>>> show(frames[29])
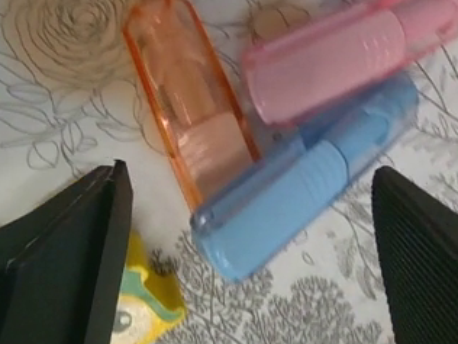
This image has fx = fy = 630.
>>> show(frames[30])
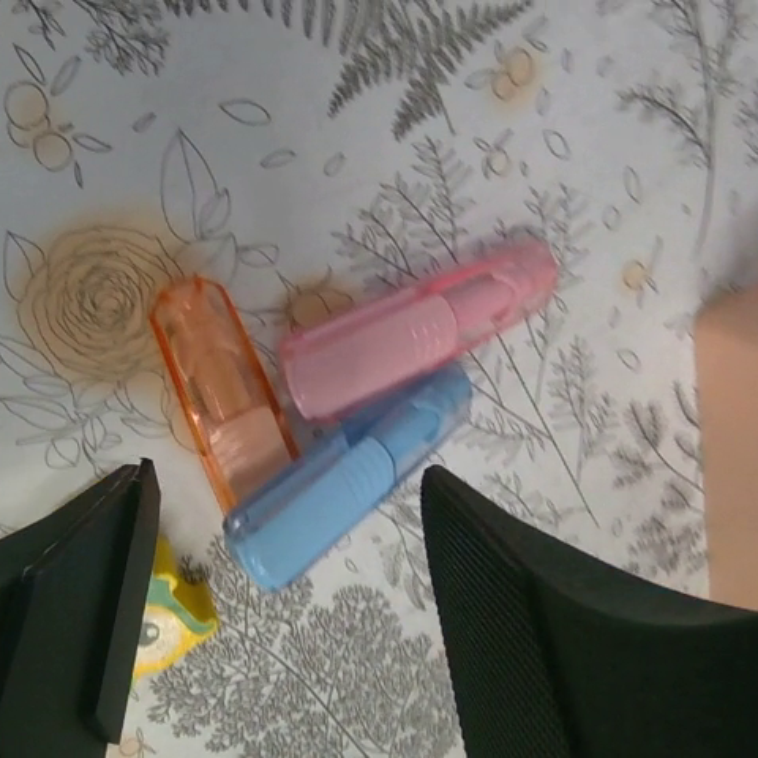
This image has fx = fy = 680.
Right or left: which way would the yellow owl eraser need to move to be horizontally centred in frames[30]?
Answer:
right
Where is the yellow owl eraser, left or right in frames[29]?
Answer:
left
